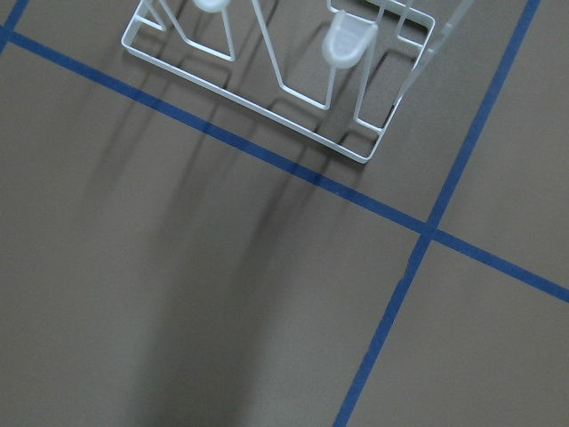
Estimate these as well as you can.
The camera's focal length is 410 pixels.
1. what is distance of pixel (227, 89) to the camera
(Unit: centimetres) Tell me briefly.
From the viewpoint of this photo, pixel (227, 89) is 34.7cm away.
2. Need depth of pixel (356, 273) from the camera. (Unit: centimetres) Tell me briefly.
From the lens, pixel (356, 273) is about 33.7cm away.
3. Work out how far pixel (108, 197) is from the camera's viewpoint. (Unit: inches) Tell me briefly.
From the viewpoint of this photo, pixel (108, 197) is 13.5in away.
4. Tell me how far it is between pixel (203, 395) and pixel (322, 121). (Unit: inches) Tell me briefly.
From pixel (203, 395) to pixel (322, 121) it is 9.6in.
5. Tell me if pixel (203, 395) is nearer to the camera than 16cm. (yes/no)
no
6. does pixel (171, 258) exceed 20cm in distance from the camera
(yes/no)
yes
